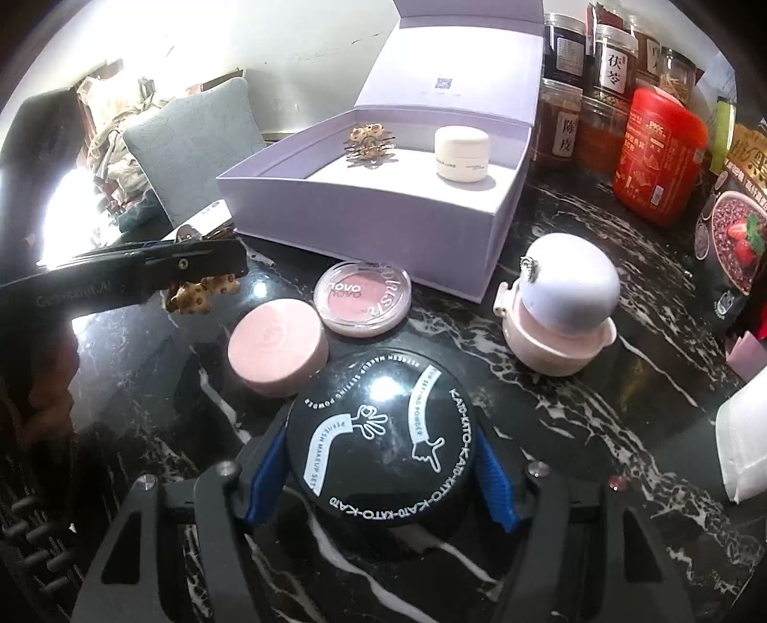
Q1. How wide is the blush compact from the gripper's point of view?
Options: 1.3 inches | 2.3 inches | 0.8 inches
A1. 2.3 inches

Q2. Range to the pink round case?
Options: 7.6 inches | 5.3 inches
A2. 5.3 inches

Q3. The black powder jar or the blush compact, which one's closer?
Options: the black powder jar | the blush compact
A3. the black powder jar

